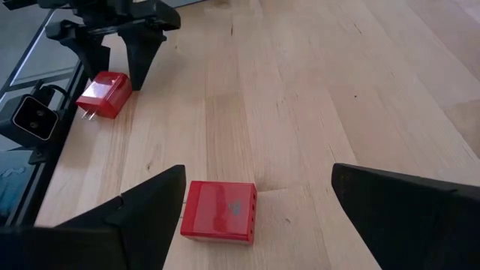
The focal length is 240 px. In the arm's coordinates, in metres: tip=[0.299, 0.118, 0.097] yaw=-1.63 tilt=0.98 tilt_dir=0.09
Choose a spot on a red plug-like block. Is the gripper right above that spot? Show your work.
Red plug-like block: pixel (220, 207)
Going straight down, the gripper lands at: (282, 232)
Error right in the image ≈ -0.045 m
Error up in the image ≈ 0.014 m
Image right, in the arm's axes = (cos(yaw), sin(yaw)) = (cos(-1.63), sin(-1.63)) = (-0.059, -0.998)
Image up, in the arm's axes = (-sin(yaw), cos(yaw)) = (0.998, -0.059)
Move = error right × image right + error up × image up = -0.045 × (-0.059, -0.998) + 0.014 × (0.998, -0.059) = (0.017, 0.044) m
New position = tip + move = (0.299, 0.118) + (0.017, 0.044) = (0.316, 0.162) m
Distance to move = √(0.017² + 0.044²) = 0.047 m
Lined up (within 0.02 m)? 0.047 ≥ 0.02, so no
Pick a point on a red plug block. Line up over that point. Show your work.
Red plug block: pixel (102, 100)
Going straight down, the gripper lands at: (282, 232)
Error right in the image ≈ -0.200 m
Error up in the image ≈ 0.153 m
Image right, in the arm's axes = (cos(yaw), sin(yaw)) = (cos(-1.63), sin(-1.63)) = (-0.059, -0.998)
Image up, in the arm's axes = (-sin(yaw), cos(yaw)) = (0.998, -0.059)
Move = error right × image right + error up × image up = -0.200 × (-0.059, -0.998) + 0.153 × (0.998, -0.059) = (0.164, 0.191) m
New position = tip + move = (0.299, 0.118) + (0.164, 0.191) = (0.463, 0.309) m
Distance to move = √(0.164² + 0.191²) = 0.252 m
Lined up before the move (within 0.02 m)? 0.252 ≥ 0.02, so no
